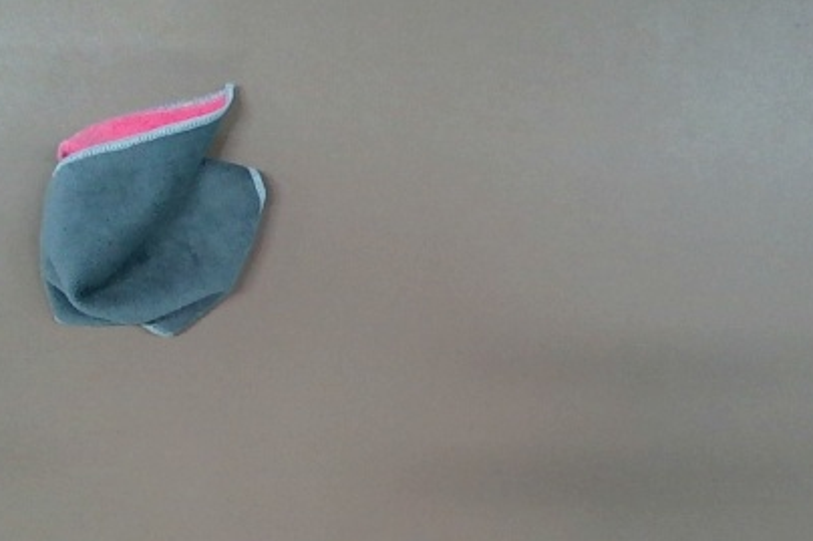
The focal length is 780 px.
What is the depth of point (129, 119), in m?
0.527
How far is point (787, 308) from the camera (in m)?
0.572
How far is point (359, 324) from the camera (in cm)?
57.5
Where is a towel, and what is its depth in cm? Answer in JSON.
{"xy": [149, 230], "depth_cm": 52.8}
